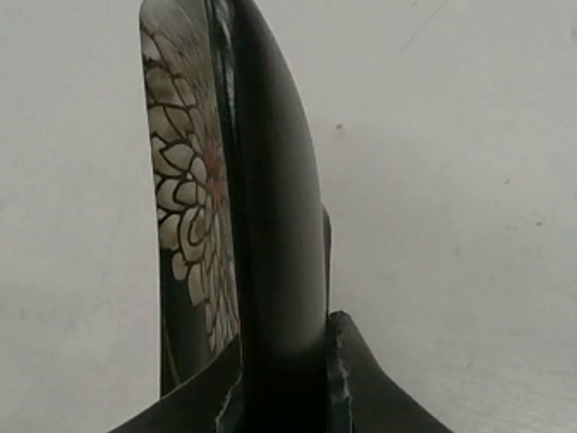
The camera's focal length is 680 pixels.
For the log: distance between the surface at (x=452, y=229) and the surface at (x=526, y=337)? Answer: Straight line: 8 cm.
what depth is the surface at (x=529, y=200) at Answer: I'd say 42 cm.
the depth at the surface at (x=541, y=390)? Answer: 36 cm from the camera.
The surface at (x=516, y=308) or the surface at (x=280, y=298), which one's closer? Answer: The surface at (x=280, y=298), it seems.
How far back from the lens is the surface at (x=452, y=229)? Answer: Around 42 cm.
